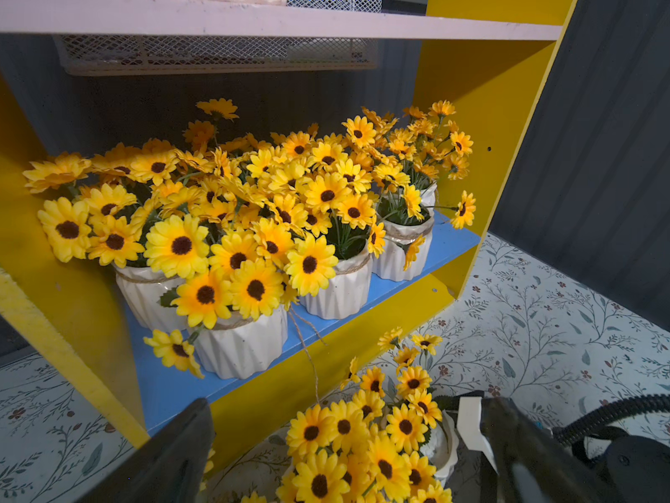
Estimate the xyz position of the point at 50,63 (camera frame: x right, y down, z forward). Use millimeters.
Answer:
(-332, -206, 346)

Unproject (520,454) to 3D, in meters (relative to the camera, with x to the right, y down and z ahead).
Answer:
(0.050, 0.052, 0.074)

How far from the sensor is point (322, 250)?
195 millimetres

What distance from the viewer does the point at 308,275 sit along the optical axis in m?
0.192

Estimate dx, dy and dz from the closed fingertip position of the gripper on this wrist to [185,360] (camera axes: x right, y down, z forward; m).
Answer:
(-0.090, 0.008, 0.070)

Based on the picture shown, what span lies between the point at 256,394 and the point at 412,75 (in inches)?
27.52

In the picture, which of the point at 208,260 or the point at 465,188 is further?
the point at 465,188

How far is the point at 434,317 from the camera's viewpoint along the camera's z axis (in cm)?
50.8

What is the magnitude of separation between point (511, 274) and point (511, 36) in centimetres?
47.5

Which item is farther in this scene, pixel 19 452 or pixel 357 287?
pixel 19 452

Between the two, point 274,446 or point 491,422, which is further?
point 274,446

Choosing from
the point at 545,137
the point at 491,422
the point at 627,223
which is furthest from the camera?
the point at 545,137

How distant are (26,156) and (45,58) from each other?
8.95 inches

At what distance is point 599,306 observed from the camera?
1.764 ft

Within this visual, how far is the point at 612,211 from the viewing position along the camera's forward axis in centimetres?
56.2

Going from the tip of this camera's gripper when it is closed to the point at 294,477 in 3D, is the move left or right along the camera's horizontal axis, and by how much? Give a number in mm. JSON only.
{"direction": "left", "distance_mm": 32}

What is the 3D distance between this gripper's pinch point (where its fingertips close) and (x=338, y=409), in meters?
0.147

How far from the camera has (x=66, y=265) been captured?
0.208m

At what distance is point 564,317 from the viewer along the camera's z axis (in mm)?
514

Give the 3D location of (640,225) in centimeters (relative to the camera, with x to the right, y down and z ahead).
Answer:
(61.2, -4.8, 53.3)

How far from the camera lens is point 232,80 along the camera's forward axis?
45.9cm

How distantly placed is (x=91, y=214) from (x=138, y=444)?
6.87 inches

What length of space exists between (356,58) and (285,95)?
147mm

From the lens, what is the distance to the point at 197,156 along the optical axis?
0.280 metres

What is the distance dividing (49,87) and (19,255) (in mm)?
327

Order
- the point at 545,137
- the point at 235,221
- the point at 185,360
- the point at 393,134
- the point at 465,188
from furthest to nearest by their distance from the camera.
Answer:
the point at 545,137
the point at 465,188
the point at 393,134
the point at 235,221
the point at 185,360

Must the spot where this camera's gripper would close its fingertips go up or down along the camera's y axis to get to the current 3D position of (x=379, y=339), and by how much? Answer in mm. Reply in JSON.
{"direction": "down", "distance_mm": 84}
